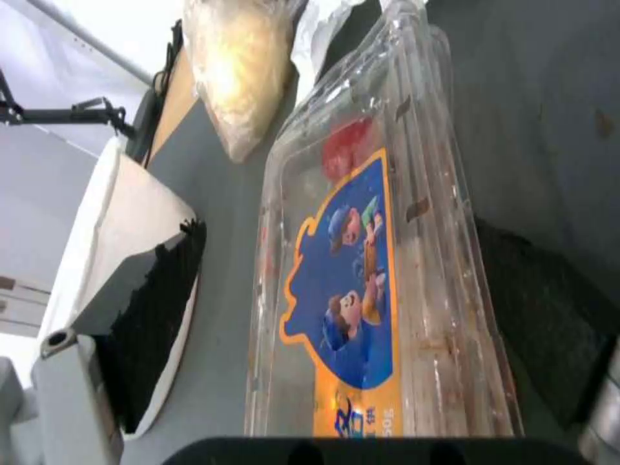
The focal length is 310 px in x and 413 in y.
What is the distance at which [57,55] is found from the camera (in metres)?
0.775

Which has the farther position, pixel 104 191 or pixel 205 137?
pixel 205 137

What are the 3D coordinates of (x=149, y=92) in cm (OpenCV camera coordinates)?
(-36.7, -24.4, 71.4)

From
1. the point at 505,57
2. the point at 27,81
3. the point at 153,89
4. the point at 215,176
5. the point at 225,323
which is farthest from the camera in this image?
the point at 27,81

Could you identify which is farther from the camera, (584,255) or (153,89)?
(153,89)

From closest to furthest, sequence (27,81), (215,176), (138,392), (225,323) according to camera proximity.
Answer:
(138,392), (225,323), (215,176), (27,81)

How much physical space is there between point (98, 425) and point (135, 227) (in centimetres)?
21.9

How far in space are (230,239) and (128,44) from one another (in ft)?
2.500

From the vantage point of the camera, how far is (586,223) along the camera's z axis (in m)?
0.095

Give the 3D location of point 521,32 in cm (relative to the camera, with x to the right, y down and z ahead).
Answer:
(8.3, -6.0, 12.4)

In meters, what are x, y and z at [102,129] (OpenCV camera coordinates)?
(-0.677, -0.257, 1.019)

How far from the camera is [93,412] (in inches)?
2.36

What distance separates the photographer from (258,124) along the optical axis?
24.3 cm

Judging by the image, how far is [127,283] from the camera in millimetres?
85

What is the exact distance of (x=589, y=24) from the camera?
108 millimetres

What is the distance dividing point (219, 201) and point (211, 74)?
89 mm

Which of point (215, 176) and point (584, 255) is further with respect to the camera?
point (215, 176)

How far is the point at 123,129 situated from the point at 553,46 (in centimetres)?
78.2

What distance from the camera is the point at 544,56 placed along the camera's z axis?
0.116 meters

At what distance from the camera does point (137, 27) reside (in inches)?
29.54

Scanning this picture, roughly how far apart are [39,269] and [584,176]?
1.141 m

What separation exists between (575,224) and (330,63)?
15.4 centimetres

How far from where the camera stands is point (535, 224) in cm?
10.5
